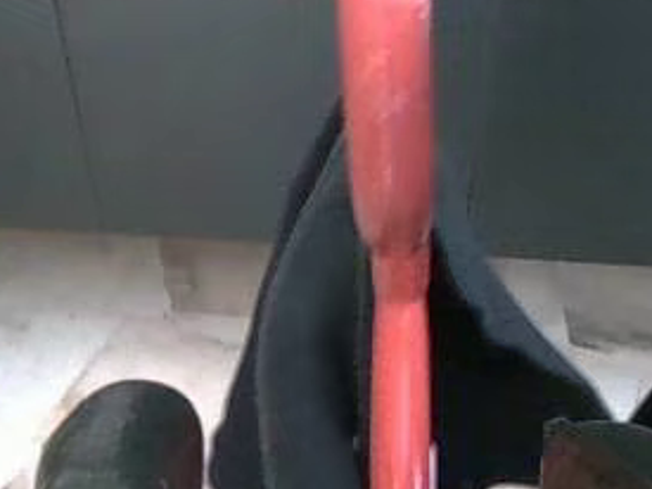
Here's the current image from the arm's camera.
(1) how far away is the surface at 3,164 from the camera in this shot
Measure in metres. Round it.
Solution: 0.96 meters
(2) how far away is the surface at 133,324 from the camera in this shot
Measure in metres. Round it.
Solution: 1.20 meters
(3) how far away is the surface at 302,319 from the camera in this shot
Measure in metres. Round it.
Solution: 0.12 meters
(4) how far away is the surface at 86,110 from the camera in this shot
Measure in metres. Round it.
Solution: 0.90 meters
